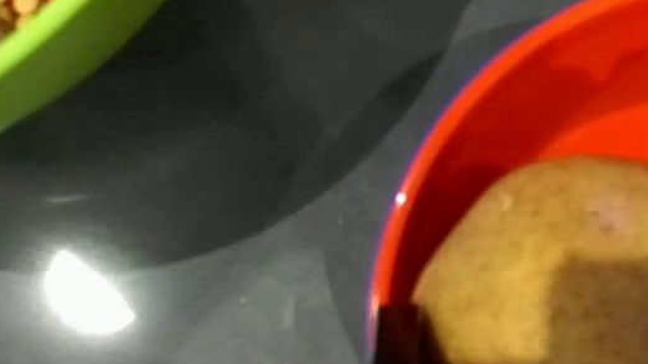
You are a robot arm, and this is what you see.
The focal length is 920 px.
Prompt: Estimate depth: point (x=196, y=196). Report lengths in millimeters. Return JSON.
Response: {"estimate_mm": 225}

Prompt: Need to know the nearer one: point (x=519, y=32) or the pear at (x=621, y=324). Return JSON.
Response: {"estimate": "pear at (x=621, y=324)"}

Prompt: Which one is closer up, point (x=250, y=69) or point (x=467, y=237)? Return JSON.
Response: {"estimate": "point (x=467, y=237)"}

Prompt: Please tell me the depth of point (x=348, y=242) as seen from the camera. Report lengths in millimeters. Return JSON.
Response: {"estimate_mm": 223}

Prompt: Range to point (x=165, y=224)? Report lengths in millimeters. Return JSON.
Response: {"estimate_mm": 225}

